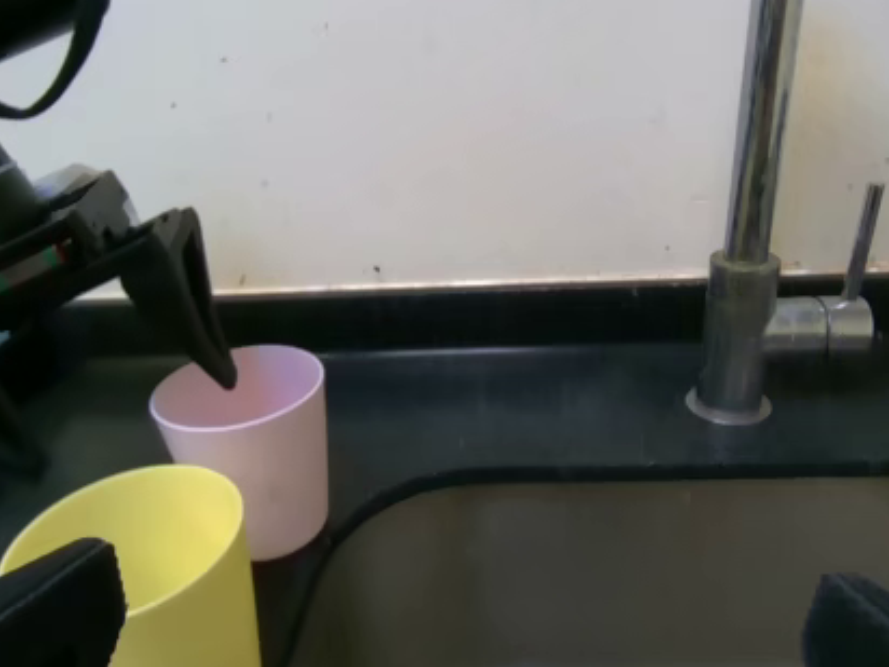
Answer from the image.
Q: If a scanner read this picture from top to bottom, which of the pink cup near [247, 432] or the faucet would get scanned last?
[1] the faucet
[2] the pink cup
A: 2
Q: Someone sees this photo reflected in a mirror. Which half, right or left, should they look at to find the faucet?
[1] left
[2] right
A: 1
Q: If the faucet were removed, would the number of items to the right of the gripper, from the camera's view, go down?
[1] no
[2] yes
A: 2
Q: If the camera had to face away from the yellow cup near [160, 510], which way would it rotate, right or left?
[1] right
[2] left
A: 1
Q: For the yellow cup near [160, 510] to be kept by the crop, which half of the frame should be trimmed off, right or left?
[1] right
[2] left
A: 1
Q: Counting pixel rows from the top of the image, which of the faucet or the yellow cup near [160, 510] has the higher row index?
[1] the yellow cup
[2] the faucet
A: 1
